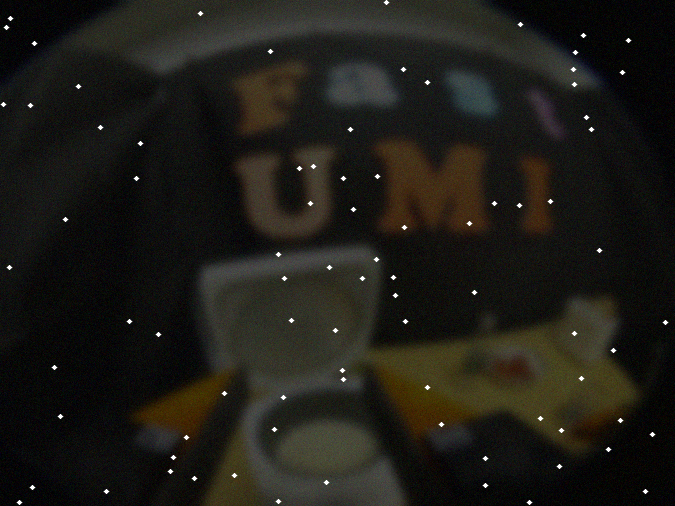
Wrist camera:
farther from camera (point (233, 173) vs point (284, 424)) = point (233, 173)
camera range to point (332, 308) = 34.8 cm
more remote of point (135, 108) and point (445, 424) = point (135, 108)
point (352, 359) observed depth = 39.7 cm
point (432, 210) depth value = 69.2 cm
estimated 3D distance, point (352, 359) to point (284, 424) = 17.2 cm
